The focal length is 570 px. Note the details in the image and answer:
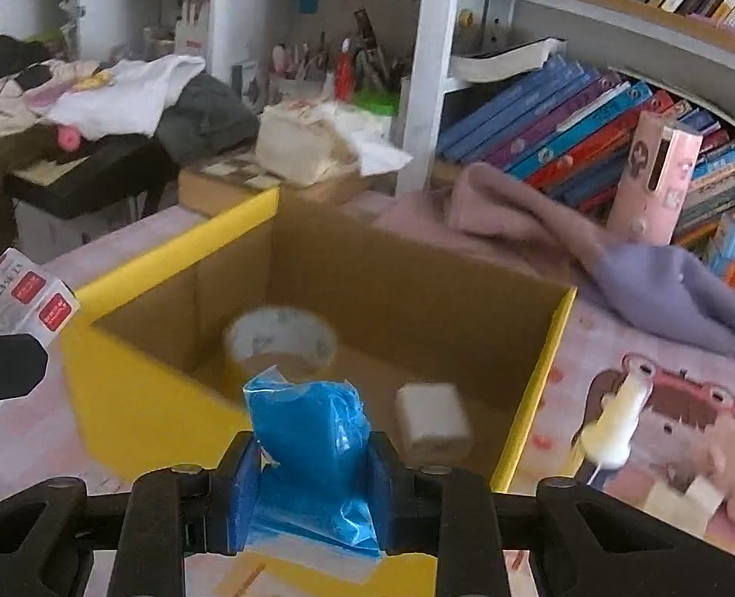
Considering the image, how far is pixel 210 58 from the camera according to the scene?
882 mm

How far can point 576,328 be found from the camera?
54.2 cm

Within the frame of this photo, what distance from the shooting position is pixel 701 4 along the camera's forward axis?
533 millimetres

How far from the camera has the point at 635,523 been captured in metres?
0.075

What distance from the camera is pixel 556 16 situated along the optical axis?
0.781m

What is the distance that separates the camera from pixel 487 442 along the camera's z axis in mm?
390

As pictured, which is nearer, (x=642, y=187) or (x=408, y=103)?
(x=642, y=187)

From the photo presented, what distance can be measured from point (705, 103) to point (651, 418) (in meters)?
0.422

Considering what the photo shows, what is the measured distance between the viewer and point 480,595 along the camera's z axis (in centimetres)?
6.0

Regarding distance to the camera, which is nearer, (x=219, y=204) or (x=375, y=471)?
(x=375, y=471)

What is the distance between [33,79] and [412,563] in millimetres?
958

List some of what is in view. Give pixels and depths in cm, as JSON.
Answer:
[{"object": "crumpled blue bag", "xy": [312, 459], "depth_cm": 12.9}, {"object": "tape roll", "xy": [279, 341], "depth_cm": 38.8}, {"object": "spray bottle", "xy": [619, 421], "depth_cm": 28.8}, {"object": "yellow box", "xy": [145, 405], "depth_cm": 25.7}, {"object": "table", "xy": [570, 383], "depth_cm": 46.9}, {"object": "white block", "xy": [431, 417], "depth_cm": 36.8}]

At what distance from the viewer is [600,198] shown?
2.280 feet

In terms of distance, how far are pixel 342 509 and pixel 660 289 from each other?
0.524 metres

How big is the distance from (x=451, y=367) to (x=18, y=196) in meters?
0.636

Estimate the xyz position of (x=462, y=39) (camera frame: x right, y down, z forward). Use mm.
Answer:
(145, -373, 754)

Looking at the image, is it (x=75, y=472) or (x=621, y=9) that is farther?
(x=621, y=9)

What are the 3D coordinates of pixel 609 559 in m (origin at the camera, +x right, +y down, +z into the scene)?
(0.033, 0.034, 0.065)
